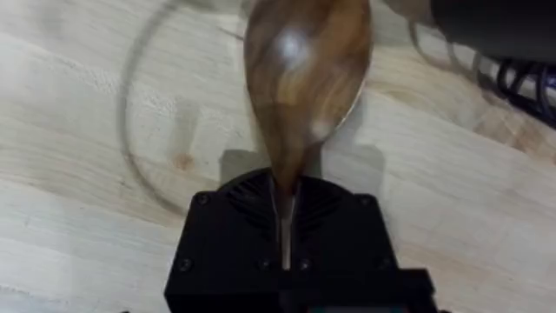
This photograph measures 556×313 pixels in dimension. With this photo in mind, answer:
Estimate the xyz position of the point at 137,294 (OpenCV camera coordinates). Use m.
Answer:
(-0.110, 0.109, 0.243)

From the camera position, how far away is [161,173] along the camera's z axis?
20.8 centimetres

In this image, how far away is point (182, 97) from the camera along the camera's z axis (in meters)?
0.191

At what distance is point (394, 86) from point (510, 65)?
0.231 ft

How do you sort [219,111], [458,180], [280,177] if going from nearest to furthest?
[280,177]
[219,111]
[458,180]

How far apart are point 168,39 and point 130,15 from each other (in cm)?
2.3

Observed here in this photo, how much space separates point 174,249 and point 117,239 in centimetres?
4.0

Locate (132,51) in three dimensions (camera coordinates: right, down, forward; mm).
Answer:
(-85, -57, 180)

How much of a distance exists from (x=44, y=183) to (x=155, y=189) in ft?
0.230

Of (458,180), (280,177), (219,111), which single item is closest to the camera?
(280,177)

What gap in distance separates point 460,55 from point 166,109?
18.0cm

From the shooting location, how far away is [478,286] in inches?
10.12

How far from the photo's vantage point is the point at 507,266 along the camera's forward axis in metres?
0.251

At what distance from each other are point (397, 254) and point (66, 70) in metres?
0.252

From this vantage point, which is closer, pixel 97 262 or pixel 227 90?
pixel 227 90

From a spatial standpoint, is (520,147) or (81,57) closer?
(81,57)

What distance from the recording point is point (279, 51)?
0.158 m

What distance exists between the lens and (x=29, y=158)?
200 millimetres

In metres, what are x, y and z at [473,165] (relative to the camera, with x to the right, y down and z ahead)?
(0.131, 0.009, 0.217)

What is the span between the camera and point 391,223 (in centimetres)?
23.0

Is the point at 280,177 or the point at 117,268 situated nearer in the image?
the point at 280,177

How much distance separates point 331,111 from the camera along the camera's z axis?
165 millimetres

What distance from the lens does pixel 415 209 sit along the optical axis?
22.7 centimetres
